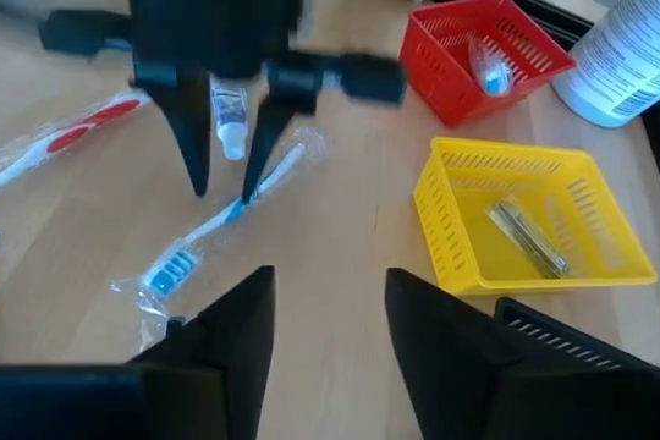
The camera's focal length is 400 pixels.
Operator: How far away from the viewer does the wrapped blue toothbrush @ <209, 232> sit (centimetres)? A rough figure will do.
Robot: 27 cm
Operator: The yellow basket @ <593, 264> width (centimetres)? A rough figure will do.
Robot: 16 cm
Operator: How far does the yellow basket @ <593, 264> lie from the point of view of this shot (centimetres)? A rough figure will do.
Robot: 31 cm
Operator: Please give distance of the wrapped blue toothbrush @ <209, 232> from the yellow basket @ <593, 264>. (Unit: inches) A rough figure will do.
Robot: 12 in
